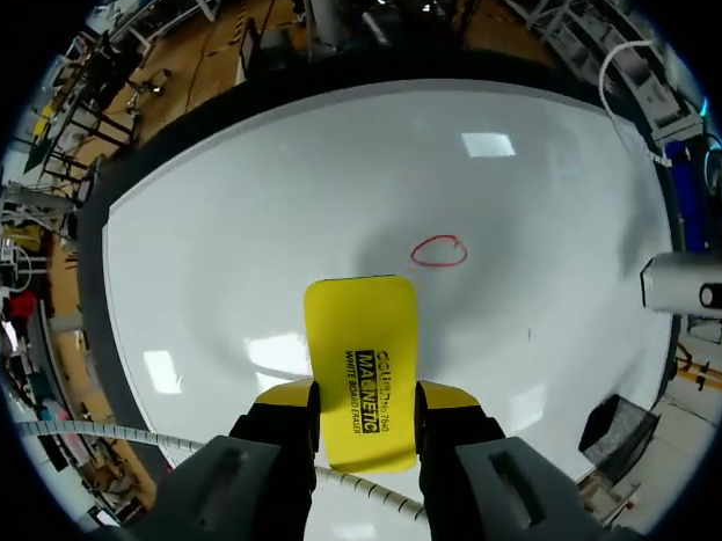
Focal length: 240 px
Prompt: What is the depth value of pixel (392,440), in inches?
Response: Somewhere near 3.6 inches.

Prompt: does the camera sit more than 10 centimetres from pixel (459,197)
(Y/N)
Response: Y

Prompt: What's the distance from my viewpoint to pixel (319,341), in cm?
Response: Maybe 9.5 centimetres.

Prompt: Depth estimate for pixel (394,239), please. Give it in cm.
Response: It's about 17.0 centimetres away.

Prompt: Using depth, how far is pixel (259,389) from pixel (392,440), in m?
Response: 0.130 metres

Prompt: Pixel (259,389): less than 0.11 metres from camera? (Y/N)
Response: N

